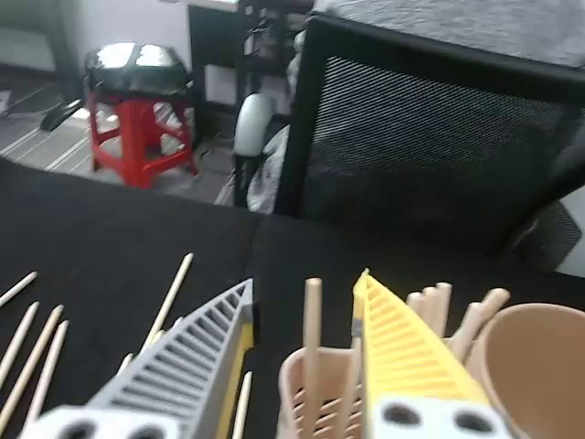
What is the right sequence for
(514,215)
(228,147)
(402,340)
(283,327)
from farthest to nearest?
(228,147) > (514,215) > (283,327) > (402,340)

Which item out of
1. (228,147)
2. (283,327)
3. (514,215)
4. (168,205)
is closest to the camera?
(283,327)

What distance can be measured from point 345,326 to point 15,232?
34.1cm

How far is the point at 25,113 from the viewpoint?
1.898m

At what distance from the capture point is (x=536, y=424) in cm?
19.8

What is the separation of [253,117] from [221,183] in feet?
2.906

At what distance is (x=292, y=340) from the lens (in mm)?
366

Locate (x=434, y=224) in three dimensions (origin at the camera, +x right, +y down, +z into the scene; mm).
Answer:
(232, 15, 636)

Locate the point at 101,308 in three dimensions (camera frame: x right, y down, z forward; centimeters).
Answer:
(-16.1, 8.3, 36.8)

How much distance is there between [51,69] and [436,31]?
2014 mm

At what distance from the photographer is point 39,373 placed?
12.48 inches

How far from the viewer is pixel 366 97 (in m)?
0.465

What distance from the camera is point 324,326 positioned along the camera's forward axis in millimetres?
381

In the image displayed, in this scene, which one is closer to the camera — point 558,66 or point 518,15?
point 558,66

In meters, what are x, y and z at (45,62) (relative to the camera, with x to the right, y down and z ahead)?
(-1.145, -0.734, 2.004)

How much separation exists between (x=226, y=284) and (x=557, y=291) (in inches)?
14.29

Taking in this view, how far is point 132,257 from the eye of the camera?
0.418 meters

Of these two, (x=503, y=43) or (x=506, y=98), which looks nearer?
(x=506, y=98)

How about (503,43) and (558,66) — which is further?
(503,43)

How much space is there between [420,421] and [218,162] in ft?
5.877

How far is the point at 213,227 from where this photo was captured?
1.536ft

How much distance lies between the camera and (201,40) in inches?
69.74

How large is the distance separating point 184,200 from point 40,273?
16.9cm
